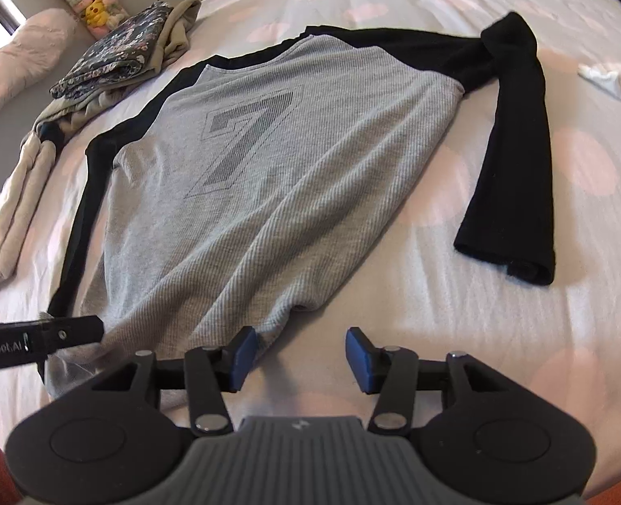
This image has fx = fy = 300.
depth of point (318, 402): 15 cm
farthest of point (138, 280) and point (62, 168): Point (62, 168)
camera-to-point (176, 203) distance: 25 cm
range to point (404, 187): 19 cm
